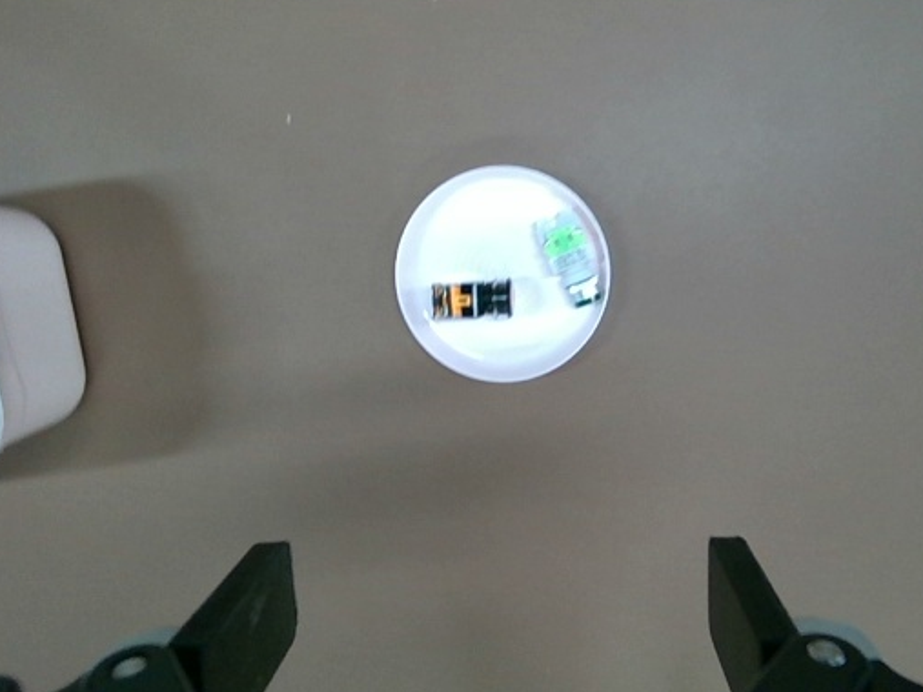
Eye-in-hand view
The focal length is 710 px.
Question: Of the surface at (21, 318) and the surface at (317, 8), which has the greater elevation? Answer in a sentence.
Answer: The one that's higher is the surface at (21, 318).

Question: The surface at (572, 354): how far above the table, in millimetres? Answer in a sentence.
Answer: Measured up from the table, the surface at (572, 354) is at 16 mm.

